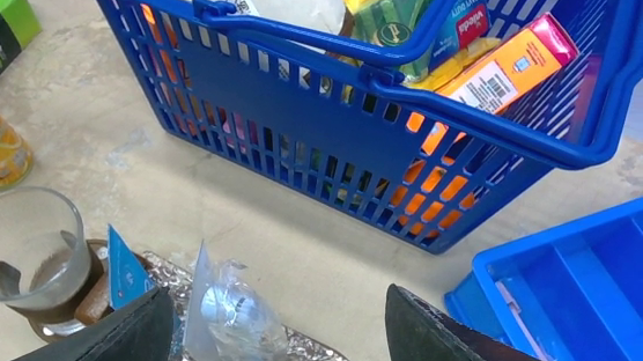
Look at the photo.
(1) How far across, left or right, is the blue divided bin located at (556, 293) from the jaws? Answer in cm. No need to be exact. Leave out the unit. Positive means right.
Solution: 24
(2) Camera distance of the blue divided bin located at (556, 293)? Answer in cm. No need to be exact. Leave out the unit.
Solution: 39
